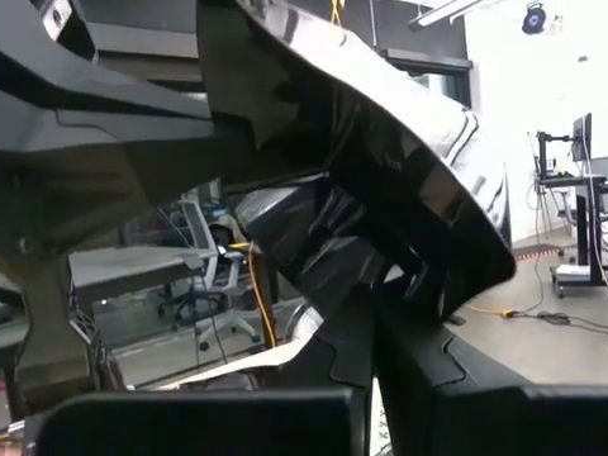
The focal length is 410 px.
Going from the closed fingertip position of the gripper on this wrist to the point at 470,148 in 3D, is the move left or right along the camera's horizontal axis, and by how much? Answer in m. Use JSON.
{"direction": "right", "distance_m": 0.021}

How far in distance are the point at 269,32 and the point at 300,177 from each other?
0.157ft

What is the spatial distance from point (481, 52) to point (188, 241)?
164.97 inches

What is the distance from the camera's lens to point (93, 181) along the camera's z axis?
0.13 metres

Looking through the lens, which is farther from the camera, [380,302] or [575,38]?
[575,38]

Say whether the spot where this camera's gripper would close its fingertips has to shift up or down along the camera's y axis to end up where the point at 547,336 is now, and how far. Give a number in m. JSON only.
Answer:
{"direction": "down", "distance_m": 0.702}

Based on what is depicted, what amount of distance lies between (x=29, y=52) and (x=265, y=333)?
105.91 inches

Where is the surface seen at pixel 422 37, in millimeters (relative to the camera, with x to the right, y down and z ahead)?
(1391, -2234, 4677)

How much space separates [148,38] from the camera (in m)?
3.20

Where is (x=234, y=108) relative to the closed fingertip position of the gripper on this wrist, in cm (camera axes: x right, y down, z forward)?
(-4.0, -5.5, 1.8)

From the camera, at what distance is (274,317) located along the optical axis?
2.71 meters

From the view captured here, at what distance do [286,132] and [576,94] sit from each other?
563.6cm

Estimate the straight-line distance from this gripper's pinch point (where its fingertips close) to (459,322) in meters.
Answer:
3.23

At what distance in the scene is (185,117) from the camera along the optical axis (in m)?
0.13

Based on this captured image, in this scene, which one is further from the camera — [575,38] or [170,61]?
[575,38]

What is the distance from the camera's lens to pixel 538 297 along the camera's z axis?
3.29 metres

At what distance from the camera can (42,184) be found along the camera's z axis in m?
0.12

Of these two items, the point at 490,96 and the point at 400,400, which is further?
the point at 490,96

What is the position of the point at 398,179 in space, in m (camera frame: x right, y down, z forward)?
(0.025, -0.013, 0.105)

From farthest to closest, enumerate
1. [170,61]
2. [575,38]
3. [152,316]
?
[575,38], [152,316], [170,61]

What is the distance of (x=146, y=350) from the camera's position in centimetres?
321.0

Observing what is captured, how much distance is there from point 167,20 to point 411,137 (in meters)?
3.70

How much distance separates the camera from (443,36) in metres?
4.83

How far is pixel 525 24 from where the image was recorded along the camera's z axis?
4.66m

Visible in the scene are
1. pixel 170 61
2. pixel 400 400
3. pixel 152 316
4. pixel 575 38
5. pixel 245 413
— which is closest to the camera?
pixel 245 413

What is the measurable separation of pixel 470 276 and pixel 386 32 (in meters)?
4.91

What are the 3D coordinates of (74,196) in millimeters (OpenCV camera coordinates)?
(-70, -10, 131)
